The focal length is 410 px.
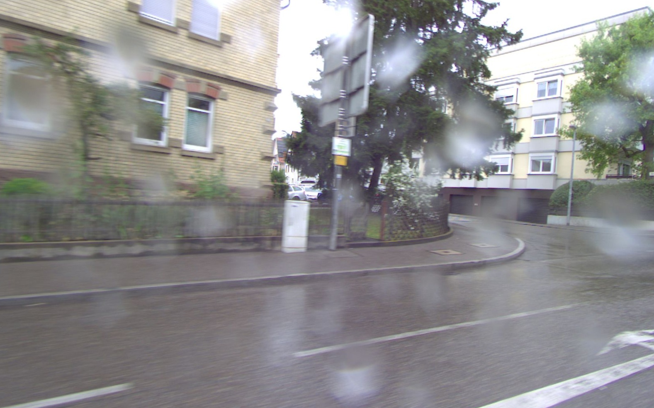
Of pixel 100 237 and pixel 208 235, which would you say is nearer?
pixel 100 237

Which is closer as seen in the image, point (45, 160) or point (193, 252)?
point (193, 252)

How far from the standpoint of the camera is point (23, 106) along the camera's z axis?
29.0 feet

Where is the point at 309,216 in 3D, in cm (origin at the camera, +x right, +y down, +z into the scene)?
(-42, 29, 1008)

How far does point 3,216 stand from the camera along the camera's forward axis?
6912 millimetres

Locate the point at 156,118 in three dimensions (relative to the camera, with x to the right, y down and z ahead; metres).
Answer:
(-3.72, -1.81, 8.95)

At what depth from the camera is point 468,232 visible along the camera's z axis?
1295 centimetres

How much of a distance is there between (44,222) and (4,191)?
2.50ft

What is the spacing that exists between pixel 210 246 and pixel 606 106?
22.1 m

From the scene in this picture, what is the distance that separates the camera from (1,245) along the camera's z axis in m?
6.76

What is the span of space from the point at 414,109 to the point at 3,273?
12027 millimetres

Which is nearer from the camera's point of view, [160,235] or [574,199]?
[160,235]

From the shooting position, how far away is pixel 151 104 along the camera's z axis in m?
8.67

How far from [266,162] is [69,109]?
18.1 feet

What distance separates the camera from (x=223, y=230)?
8676 mm

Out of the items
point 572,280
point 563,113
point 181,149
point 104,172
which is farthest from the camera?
point 563,113

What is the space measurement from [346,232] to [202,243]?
3505mm

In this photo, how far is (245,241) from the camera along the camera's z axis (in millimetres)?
8714

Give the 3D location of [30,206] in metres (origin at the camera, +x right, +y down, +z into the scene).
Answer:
(-5.00, 0.05, 6.96)

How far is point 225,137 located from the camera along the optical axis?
38.2 ft

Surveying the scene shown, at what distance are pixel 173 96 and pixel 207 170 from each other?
2059 mm

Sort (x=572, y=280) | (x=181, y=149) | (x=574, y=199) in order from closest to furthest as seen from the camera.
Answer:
1. (x=572, y=280)
2. (x=181, y=149)
3. (x=574, y=199)

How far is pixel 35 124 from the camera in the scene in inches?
354
